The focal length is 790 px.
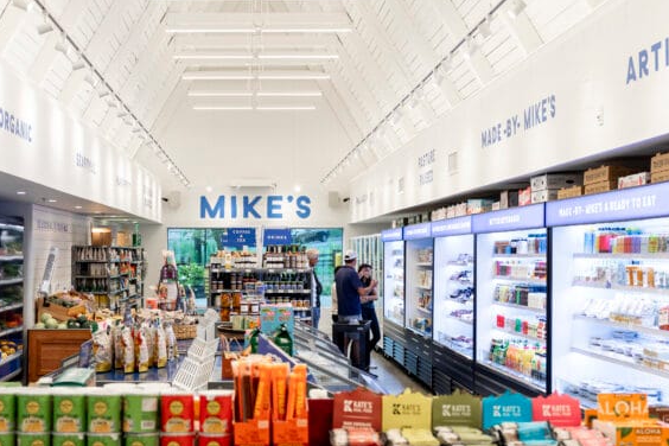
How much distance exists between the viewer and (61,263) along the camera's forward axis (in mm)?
13332

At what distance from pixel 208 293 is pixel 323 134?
6.18 m

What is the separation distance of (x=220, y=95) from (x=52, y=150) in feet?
26.3

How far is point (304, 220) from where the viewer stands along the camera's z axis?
20328 mm

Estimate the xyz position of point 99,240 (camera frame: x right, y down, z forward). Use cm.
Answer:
(-484, 35, 1576)

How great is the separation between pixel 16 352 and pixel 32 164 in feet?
12.7

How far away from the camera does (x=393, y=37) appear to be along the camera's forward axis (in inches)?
517

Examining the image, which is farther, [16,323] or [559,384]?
[16,323]

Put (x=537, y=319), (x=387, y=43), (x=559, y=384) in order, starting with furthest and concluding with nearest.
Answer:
(x=387, y=43) > (x=537, y=319) > (x=559, y=384)

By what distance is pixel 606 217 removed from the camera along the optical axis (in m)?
5.72

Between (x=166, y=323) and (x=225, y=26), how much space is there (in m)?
5.41

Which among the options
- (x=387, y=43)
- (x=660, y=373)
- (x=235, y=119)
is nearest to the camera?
(x=660, y=373)

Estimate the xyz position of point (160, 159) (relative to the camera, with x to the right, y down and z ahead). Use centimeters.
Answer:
(-421, -154, 1873)

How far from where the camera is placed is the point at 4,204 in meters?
11.1

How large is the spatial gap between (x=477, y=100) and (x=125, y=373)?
4907 millimetres

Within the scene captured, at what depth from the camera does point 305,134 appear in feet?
67.1

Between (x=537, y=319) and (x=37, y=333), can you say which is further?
(x=37, y=333)

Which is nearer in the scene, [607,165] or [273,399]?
[273,399]

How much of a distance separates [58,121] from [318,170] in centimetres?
1193

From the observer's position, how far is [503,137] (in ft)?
25.6

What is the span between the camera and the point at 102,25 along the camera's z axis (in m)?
10.3

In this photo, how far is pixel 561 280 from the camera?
6844mm

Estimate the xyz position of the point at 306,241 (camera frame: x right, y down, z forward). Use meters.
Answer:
(-0.76, 0.49, 20.75)
